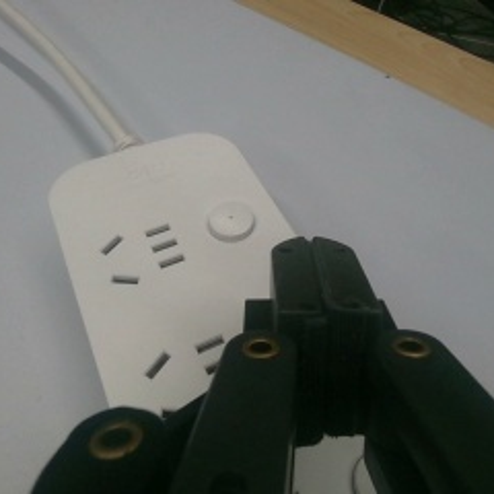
**Question:** What's the camera's distance to the round button located at (x=229, y=221) in cm? Roughly is fine.
**Answer:** 14 cm

**Question:** how wide is the round button located at (x=229, y=221), more than 3 cm? Reply YES or NO.
**Answer:** NO

